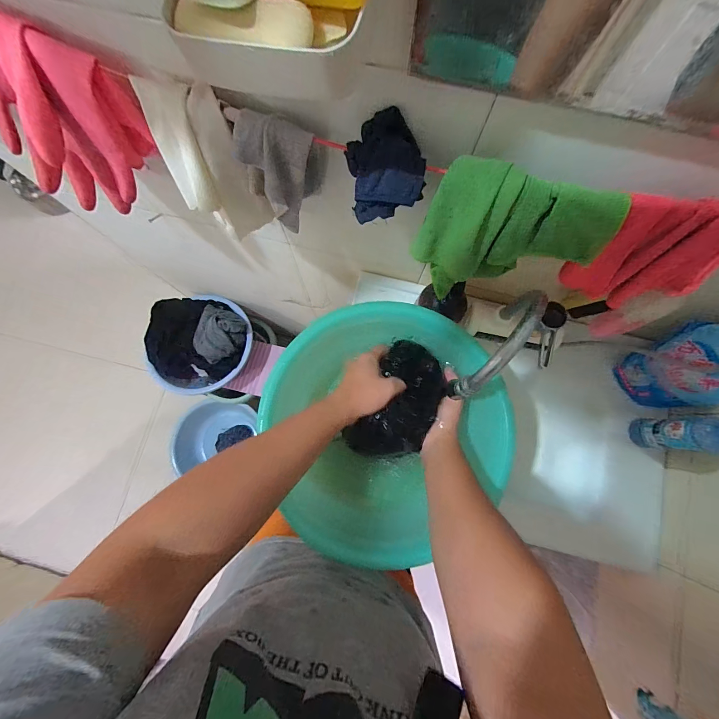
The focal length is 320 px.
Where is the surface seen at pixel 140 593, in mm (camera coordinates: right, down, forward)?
(-155, 166, 227)

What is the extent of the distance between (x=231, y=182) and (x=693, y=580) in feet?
2.700

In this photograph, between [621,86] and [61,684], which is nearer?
[61,684]

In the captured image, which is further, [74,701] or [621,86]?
[621,86]

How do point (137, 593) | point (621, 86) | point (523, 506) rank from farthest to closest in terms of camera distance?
point (621, 86) → point (523, 506) → point (137, 593)

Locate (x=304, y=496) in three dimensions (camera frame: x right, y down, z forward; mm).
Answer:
(-76, 188, 441)

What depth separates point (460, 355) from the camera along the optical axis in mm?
502

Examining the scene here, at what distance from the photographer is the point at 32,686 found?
0.162 metres

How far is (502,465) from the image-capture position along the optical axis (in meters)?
0.453

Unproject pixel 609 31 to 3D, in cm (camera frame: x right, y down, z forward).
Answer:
(89.9, -118.0, 115.7)

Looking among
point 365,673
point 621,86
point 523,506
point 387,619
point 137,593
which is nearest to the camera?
point 137,593

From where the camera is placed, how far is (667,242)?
0.295 m

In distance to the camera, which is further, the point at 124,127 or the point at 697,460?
the point at 697,460

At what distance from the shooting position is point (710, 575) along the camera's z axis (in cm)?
45.0

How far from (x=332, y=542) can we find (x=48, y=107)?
1.861 feet

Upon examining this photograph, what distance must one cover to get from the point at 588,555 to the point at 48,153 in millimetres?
928

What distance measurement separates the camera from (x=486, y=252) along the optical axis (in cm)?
34.6

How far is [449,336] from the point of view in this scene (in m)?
0.504

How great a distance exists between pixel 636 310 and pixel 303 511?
0.501 metres

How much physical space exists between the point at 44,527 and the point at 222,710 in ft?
5.357

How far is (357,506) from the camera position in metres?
0.476

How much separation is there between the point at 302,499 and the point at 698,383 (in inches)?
23.87

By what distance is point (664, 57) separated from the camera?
43.75 inches
